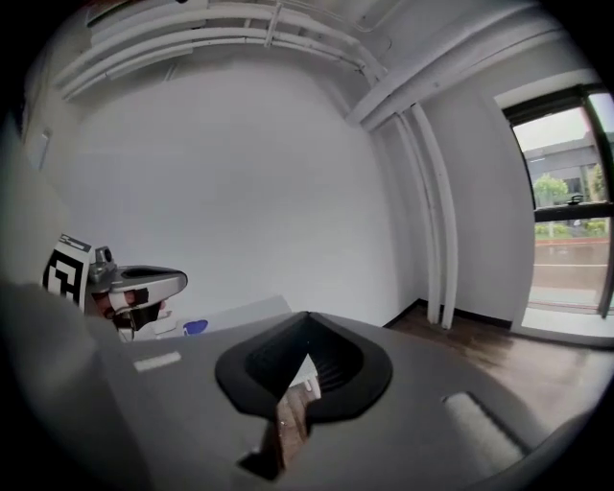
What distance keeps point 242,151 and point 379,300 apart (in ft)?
4.92

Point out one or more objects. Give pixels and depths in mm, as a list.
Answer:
- blue lid (195,326): 451 mm
- table (246,311): 660 mm

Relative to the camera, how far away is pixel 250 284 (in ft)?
2.48

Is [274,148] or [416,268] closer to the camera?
[274,148]

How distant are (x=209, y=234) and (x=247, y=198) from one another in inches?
11.31

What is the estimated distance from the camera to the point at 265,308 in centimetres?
66.7

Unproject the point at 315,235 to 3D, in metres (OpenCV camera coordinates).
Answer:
(0.029, -0.054, 0.907)

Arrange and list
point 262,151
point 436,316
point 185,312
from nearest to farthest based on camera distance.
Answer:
point 185,312
point 262,151
point 436,316

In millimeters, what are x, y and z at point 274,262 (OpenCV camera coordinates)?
(-205, 106, 810)

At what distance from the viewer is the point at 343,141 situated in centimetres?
102.2

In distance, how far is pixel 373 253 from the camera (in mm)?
1093

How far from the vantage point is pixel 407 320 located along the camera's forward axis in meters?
1.18

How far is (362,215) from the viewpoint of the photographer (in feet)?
3.46

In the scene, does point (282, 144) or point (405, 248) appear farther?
point (405, 248)

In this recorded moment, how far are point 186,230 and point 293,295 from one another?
2.332 feet

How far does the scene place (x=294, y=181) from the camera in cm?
86.2

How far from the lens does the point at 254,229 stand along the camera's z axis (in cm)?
77.2

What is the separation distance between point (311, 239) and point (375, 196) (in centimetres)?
69.4
